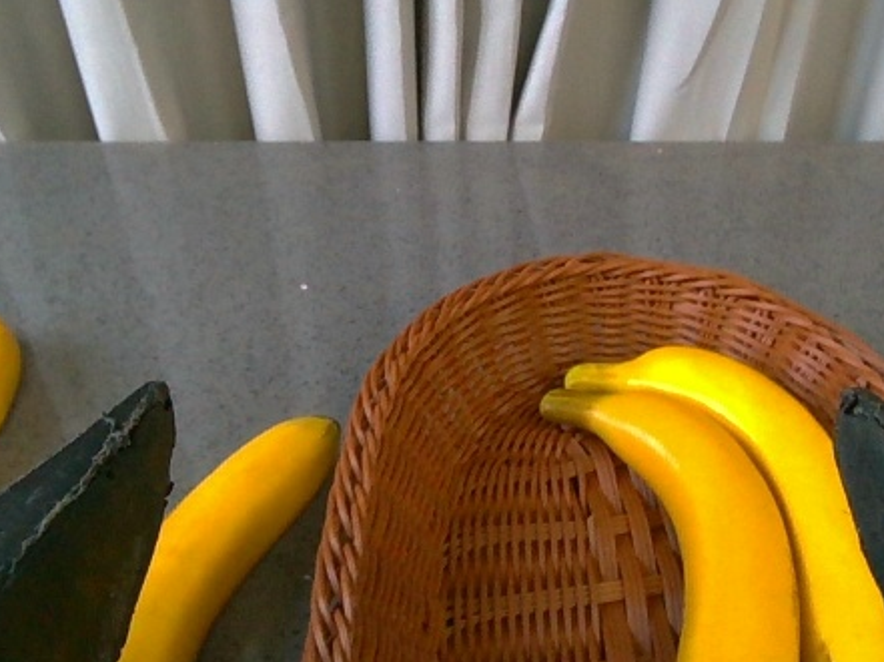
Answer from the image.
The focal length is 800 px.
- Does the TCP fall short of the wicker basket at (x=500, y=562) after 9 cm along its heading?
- yes
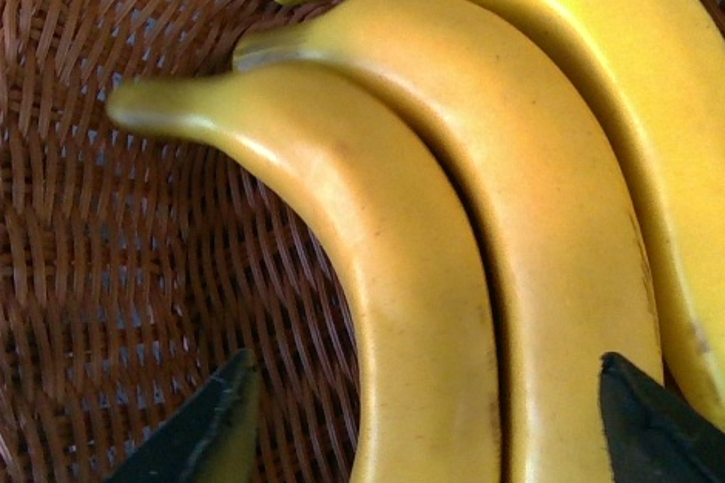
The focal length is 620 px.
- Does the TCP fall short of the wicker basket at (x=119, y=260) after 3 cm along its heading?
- yes
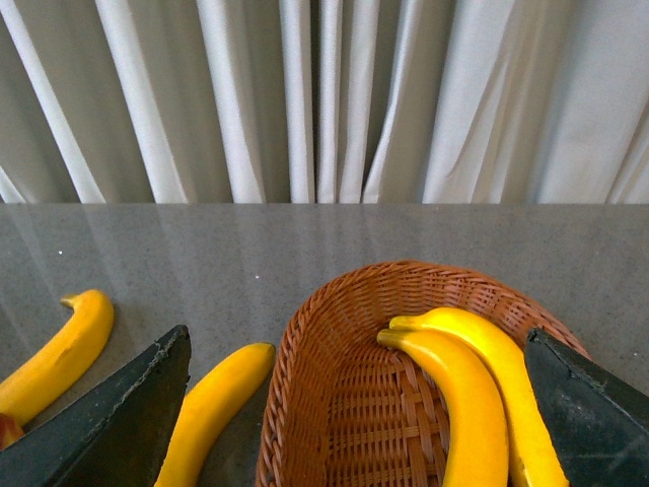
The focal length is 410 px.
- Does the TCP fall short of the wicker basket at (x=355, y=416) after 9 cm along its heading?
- yes
